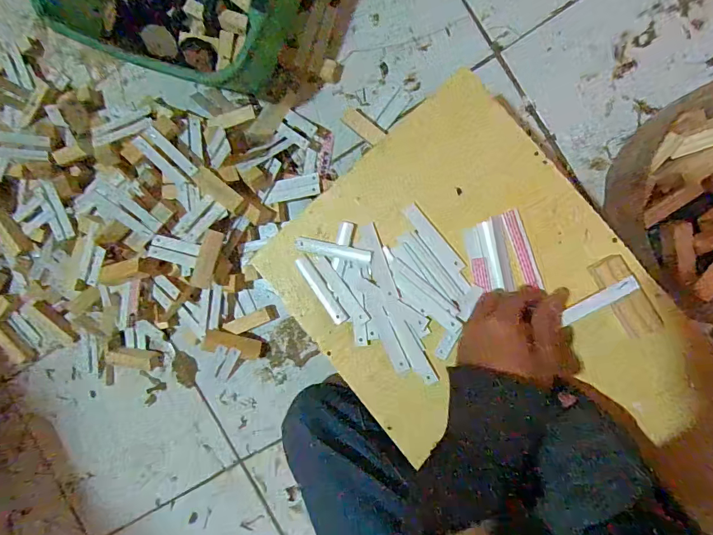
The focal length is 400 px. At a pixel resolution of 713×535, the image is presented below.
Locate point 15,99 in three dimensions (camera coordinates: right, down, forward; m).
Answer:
(-0.510, -0.251, 0.597)

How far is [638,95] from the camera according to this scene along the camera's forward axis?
48.3 cm

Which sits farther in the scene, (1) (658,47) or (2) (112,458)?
(2) (112,458)

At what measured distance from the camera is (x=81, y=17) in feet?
1.631

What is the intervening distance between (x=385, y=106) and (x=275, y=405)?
45.7 cm

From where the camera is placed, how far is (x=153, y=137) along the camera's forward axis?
1.705 ft

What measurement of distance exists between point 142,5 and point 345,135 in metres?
0.320

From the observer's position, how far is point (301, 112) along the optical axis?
0.554 metres

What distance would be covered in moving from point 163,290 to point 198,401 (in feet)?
0.630

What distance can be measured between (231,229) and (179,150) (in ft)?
0.405

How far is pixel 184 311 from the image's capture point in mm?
576

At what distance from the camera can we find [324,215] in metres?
0.426

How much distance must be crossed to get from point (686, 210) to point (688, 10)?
0.243 m

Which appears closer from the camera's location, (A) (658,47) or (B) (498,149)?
(B) (498,149)

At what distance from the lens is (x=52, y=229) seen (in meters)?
0.583

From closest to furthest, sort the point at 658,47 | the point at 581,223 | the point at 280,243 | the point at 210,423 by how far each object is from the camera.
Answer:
the point at 581,223
the point at 280,243
the point at 658,47
the point at 210,423

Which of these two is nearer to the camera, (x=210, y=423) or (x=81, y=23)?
(x=81, y=23)

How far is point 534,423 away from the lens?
0.356 m

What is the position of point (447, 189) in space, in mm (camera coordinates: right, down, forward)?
(92, -79, 405)

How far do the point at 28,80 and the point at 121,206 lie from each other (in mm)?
304

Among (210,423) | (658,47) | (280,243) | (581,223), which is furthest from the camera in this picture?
(210,423)

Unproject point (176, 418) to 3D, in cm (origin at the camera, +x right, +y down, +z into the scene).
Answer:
(-28.0, 23.4, 62.1)

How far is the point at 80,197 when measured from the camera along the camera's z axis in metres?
0.593
